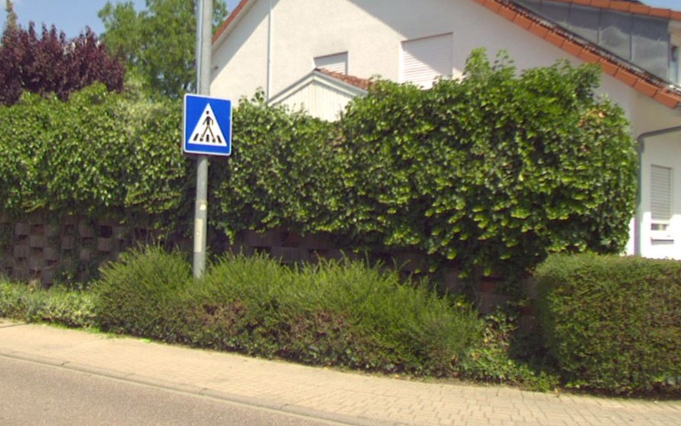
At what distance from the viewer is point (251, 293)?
9063 mm

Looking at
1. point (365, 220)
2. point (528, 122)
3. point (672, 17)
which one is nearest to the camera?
point (528, 122)

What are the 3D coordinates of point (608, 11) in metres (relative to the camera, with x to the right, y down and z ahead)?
(4.84, -3.63, 15.40)

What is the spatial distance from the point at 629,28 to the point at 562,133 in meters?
7.96

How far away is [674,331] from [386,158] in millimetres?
3259

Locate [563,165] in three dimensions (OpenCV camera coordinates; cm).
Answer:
(217, -47, 828)

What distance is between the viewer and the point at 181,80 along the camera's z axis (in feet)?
168

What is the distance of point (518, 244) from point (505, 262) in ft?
1.13

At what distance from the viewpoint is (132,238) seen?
38.1ft

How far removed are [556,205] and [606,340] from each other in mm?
1418

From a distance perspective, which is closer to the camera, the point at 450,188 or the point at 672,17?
the point at 450,188

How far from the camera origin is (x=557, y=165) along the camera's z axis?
8.29 m

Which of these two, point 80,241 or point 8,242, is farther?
point 8,242

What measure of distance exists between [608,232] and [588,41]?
20.0ft

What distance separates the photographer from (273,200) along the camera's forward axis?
32.5ft

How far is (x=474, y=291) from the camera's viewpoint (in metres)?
8.91

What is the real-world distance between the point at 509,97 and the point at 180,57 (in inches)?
1717

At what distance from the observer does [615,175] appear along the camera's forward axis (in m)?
8.31

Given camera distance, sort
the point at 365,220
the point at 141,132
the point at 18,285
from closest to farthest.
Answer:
the point at 365,220 < the point at 141,132 < the point at 18,285

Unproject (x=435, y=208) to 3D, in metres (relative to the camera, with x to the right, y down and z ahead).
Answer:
(1.01, -0.06, 8.87)

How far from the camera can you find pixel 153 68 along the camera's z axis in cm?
4902

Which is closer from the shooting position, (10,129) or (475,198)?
(475,198)

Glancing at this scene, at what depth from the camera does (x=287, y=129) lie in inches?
391
